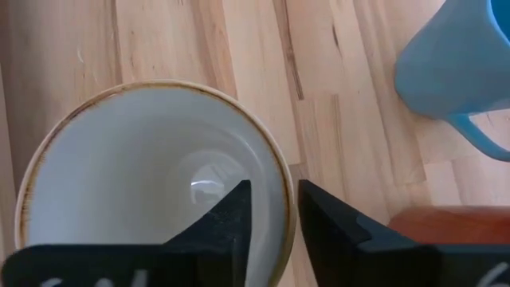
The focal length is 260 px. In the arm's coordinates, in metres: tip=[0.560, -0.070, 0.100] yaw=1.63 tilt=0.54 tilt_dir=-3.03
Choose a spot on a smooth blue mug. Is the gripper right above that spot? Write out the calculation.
Smooth blue mug: at (452, 68)
Going straight down, the gripper lands at: (280, 188)
Error right in the image ≈ 0.104 m
Error up in the image ≈ 0.071 m
Image right, in the arm's axes = (cos(yaw), sin(yaw)) = (cos(1.63), sin(1.63)) = (-0.059, 0.998)
Image up, in the arm's axes = (-sin(yaw), cos(yaw)) = (-0.998, -0.059)
Move = error right × image right + error up × image up = 0.104 × (-0.059, 0.998) + 0.071 × (-0.998, -0.059) = (-0.077, 0.100) m
Goal = tip + move = (0.560, -0.070) + (-0.077, 0.100) = (0.483, 0.030) m
Length of the move = √((-0.077)² + 0.100²) = 0.126 m
Lined up (within 0.02 m)? 0.126 ≥ 0.02, so no
